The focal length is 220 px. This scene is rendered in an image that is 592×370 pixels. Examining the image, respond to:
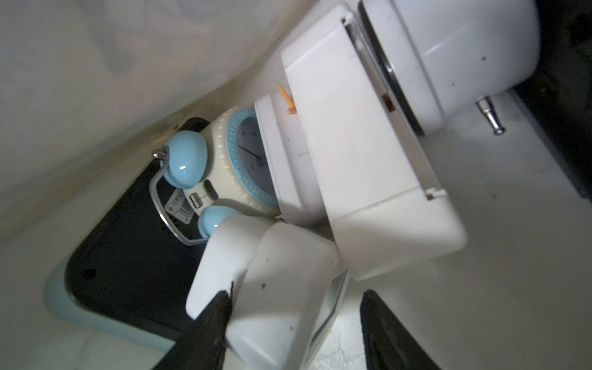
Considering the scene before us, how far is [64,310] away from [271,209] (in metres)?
0.119

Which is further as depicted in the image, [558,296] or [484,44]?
[558,296]

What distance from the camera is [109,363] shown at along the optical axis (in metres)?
0.133

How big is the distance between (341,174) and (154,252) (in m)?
0.119

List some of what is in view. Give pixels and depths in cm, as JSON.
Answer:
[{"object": "white plastic block", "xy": [258, 268], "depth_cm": 8.9}]

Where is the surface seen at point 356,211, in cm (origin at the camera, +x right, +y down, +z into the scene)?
(2.6, 1.0, 9.4)

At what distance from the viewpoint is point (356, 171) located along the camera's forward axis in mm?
94

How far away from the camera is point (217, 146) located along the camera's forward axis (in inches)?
5.42

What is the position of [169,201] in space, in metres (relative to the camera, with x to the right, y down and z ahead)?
(-0.081, 0.010, 0.143)

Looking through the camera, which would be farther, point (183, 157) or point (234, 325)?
point (183, 157)

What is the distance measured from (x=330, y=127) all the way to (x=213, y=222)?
0.287ft

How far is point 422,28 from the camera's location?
8.4 centimetres

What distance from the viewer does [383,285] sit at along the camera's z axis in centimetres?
15.0

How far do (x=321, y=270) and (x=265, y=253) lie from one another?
0.076 ft

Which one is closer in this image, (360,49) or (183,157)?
(360,49)

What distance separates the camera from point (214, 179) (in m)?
0.141

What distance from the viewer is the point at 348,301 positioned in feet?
0.472

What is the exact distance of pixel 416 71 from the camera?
88 mm
